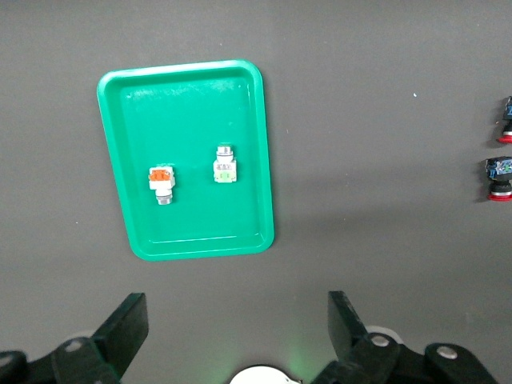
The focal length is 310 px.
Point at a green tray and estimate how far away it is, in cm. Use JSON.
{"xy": [168, 115], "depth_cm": 52.4}
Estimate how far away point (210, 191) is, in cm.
56.3
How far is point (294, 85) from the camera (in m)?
0.512
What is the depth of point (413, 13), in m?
0.482
